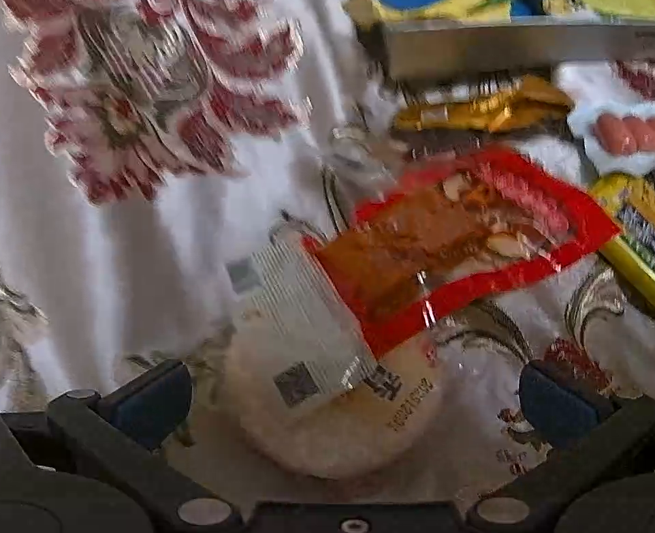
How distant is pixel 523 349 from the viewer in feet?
0.633

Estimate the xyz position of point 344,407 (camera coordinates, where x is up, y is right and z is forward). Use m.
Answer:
(-0.044, 0.005, 0.155)

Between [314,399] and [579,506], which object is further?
[314,399]

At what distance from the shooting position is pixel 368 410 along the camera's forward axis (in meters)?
0.156

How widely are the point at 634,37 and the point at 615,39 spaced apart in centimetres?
1.4

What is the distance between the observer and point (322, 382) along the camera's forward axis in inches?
6.02

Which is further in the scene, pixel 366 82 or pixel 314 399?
pixel 366 82

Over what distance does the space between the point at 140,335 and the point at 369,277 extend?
0.284 ft

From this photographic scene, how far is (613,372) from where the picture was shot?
18.7 cm

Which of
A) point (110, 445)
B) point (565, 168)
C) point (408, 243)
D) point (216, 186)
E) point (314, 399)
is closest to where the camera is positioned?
point (110, 445)

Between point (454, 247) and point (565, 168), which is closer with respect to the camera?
point (454, 247)

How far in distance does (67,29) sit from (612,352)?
0.279 meters

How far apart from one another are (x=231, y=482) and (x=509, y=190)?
0.160m

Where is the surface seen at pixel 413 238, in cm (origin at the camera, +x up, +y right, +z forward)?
(1.0, 3.1, 18.4)

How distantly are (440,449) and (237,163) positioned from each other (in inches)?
5.69

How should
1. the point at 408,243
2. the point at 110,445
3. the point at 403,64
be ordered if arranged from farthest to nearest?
the point at 403,64, the point at 408,243, the point at 110,445

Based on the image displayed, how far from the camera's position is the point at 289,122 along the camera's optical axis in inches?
9.47

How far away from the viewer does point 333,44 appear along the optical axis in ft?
0.853

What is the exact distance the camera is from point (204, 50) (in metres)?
0.230

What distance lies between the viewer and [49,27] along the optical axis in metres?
0.188

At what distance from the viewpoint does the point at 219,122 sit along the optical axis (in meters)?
0.225

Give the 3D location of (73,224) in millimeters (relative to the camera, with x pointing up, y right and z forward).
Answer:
(15, -99, 180)

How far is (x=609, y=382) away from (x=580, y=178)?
0.340 feet
